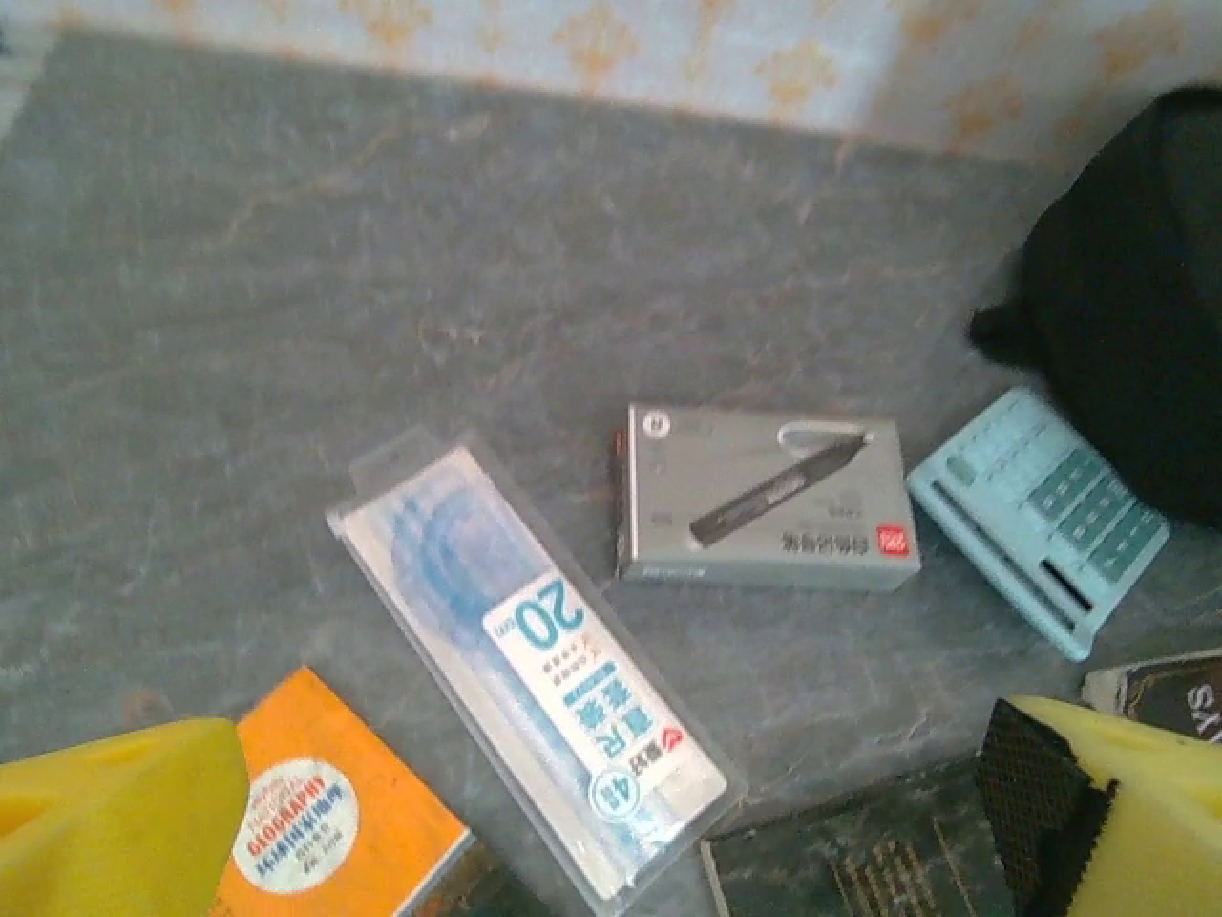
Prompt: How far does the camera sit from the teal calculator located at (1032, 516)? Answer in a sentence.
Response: Along the camera's viewing axis, the teal calculator located at (1032, 516) is 15.9 inches out.

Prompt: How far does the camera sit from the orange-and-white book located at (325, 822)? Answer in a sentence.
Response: Along the camera's viewing axis, the orange-and-white book located at (325, 822) is 12.2 inches out.

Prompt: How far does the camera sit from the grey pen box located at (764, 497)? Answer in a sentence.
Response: Along the camera's viewing axis, the grey pen box located at (764, 497) is 14.7 inches out.

